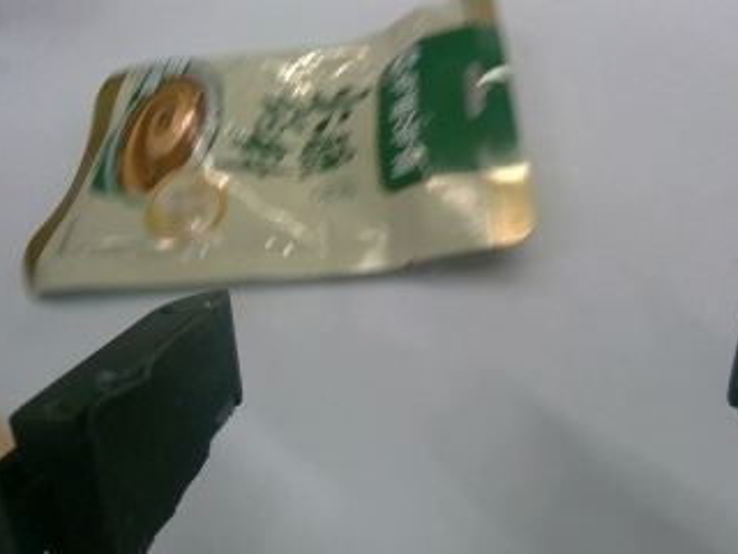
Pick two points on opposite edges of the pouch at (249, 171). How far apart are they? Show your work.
Physical size: about 17.7 cm
Opposite edges: (54, 212), (514, 116)
Size in pixels = sqrt((514 - 54)^2 + (212 - 116)^2) = 470 px
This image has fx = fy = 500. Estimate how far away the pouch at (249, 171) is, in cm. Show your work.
Depth = focal length * physical size / size in pixels = 500 * 17.7 / 470 = 18.8 cm
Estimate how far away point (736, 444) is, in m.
0.14
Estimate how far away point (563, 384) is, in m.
0.15
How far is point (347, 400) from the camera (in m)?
0.15
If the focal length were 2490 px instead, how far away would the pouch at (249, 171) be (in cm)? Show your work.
Depth = focal length * physical size / size in pixels = 2490 * 17.7 / 470 = 93.8 cm
